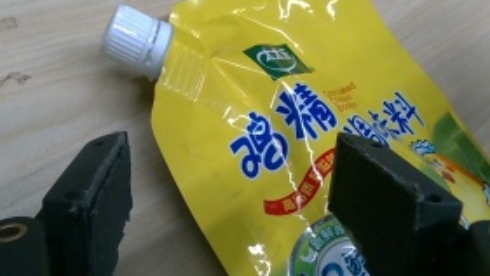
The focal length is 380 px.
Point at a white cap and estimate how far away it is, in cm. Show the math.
Pixel: (138, 35)
Edges: (106, 29), (164, 53)
Span in pixels = sqrt((164 - 106)^2 + (53 - 29)^2) = 63 px
Physical span ≈ 2.2 cm
Depth = focal length * physical span / span in pixels = 380 * 2.2 / 63 = 13.3 cm
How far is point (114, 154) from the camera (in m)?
0.087
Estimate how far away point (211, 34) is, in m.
0.157
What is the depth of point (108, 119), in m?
0.146
